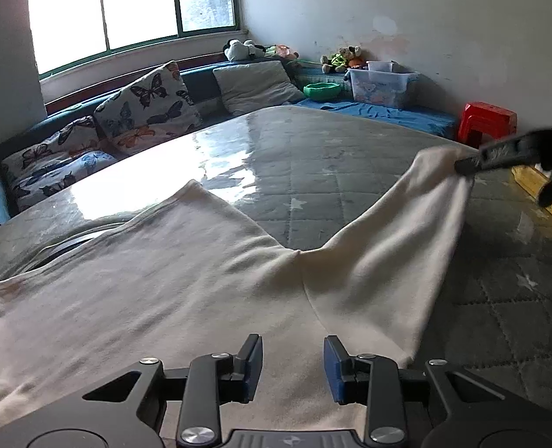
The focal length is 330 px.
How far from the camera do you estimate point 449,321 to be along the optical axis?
0.191 meters

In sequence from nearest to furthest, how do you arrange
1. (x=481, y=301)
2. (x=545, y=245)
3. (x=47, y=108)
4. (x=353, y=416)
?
1. (x=353, y=416)
2. (x=481, y=301)
3. (x=545, y=245)
4. (x=47, y=108)

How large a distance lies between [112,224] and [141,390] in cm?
33.2

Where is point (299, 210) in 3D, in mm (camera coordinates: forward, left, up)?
(333, -24, 14)

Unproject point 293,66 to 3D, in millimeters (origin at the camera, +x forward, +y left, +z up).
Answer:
(2525, -133, 1346)

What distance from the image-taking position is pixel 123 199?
1.350ft

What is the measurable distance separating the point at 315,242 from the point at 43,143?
1.899 m

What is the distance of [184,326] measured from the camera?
0.213 meters

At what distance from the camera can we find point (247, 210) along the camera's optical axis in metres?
0.343

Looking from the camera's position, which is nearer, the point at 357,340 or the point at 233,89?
the point at 357,340

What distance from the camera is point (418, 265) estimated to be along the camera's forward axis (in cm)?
23.6

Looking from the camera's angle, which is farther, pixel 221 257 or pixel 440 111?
pixel 440 111

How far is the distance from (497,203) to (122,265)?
416mm

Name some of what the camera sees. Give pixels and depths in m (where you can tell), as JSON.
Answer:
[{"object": "red stool", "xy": [486, 121], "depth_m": 1.418}, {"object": "cream garment", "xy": [169, 288], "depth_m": 0.249}, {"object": "clear storage box", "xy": [381, 83]}]

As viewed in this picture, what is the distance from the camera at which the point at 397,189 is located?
0.995 feet

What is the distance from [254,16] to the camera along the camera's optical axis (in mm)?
2798

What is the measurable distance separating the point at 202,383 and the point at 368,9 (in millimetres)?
2596

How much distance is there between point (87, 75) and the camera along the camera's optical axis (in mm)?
2111
